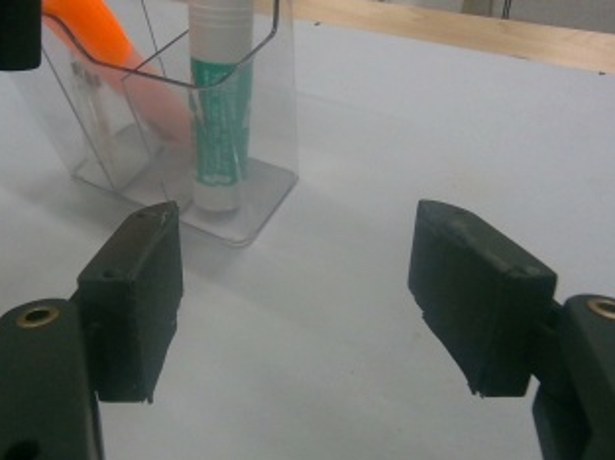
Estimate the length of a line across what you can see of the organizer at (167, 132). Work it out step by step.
Actual size ≈ 12.9 cm
Edges: (42, 122), (295, 122)
Size in the image = 295 - 42 = 253 px
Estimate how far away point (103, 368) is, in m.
0.074
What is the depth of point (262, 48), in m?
0.155
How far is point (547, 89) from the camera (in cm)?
26.7
